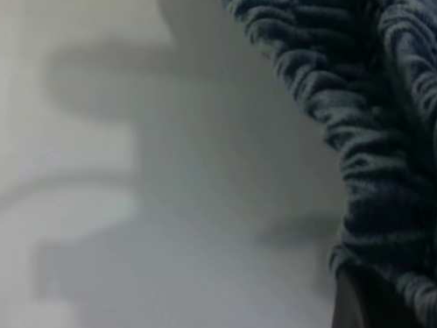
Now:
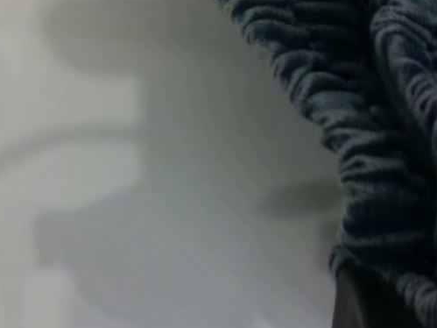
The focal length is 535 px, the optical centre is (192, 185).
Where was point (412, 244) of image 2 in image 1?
moved
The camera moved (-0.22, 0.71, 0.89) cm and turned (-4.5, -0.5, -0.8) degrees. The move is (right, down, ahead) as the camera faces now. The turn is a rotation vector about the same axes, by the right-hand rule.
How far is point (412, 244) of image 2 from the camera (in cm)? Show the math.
In image 1: it moved, so can't triangulate
Estimated depth ~ 12.2 cm
